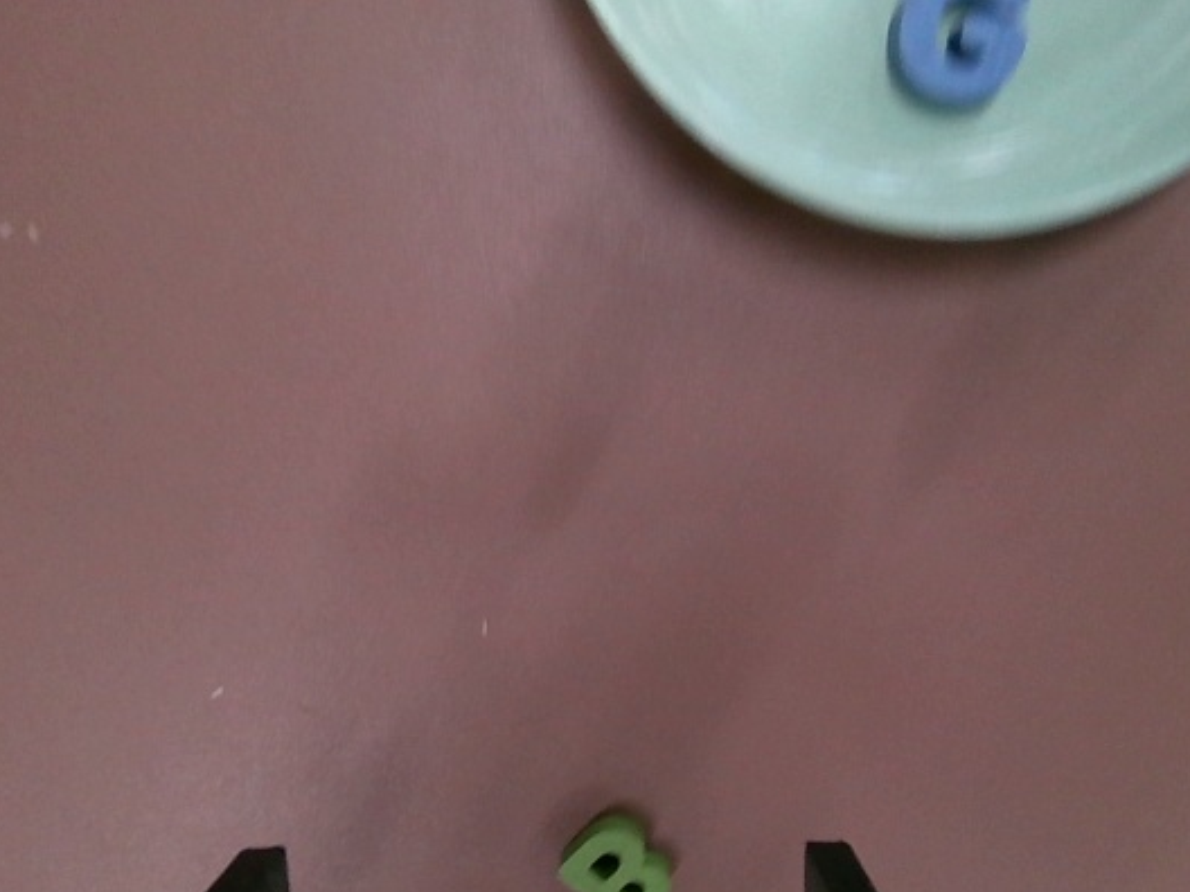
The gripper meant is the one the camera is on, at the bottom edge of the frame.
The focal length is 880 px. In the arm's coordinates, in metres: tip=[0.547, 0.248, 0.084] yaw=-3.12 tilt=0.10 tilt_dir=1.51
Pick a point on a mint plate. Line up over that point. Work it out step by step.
Mint plate: pixel (826, 134)
Where the gripper would land: (565, 687)
Error right in the picture ≈ 0.065 m
Error up in the picture ≈ 0.144 m
Picture right, in the arm's axes = (cos(yaw), sin(yaw)) = (cos(-3.12), sin(-3.12)) = (-1.000, -0.022)
Picture up, in the arm's axes = (-sin(yaw), cos(yaw)) = (0.022, -1.000)
Move = error right × picture right + error up × picture up = 0.065 × (-1.000, -0.022) + 0.144 × (0.022, -1.000) = (-0.062, -0.145) m
Target = tip + move = (0.547, 0.248) + (-0.062, -0.145) = (0.485, 0.103) m
Distance to move = √((-0.062)² + (-0.145)²) = 0.158 m
Lined up already (within 0.02 m)? 0.158 ≥ 0.02, so no
